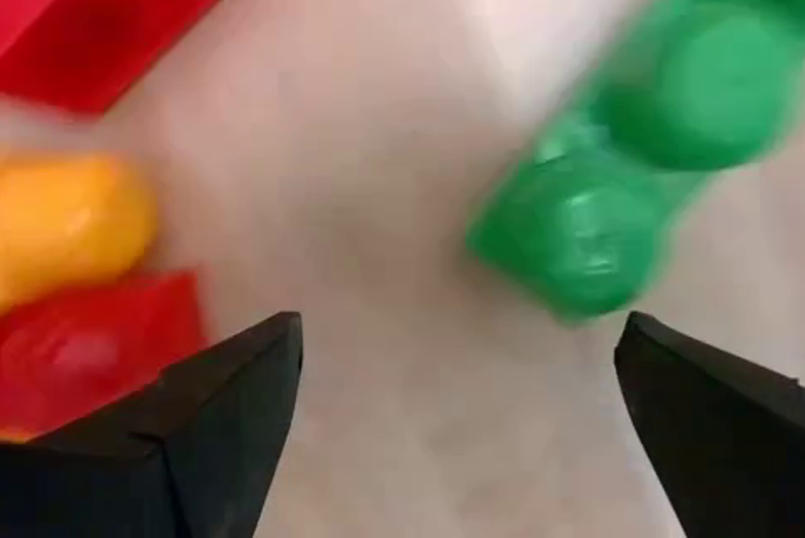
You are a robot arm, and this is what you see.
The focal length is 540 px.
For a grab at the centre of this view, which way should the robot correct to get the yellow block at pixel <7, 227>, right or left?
left
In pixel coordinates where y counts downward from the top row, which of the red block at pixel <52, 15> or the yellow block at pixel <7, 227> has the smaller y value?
the red block
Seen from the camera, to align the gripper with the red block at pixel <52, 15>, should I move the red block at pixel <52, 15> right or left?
right
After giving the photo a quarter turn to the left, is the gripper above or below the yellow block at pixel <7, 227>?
above
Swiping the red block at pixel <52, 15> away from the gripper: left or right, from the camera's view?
left
